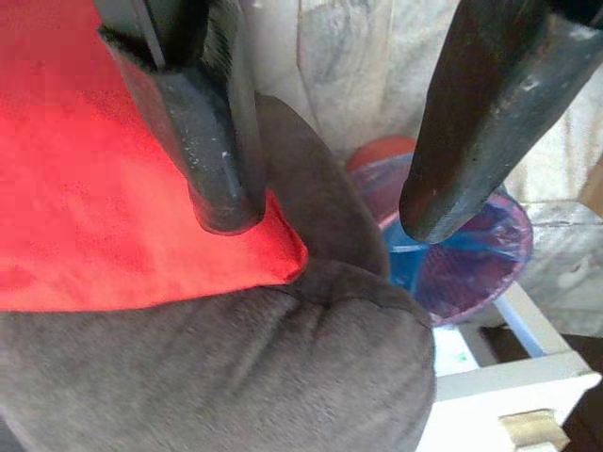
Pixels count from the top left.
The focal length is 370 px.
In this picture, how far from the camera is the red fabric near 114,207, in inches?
~5.3 inches.
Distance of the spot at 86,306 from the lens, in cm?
~15.6 centimeters.
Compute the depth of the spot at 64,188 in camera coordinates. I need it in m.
~0.131 meters.
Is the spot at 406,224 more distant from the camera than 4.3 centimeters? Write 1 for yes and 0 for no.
1
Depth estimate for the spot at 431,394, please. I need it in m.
~0.188 meters.
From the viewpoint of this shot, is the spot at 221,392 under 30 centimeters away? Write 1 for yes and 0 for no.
1
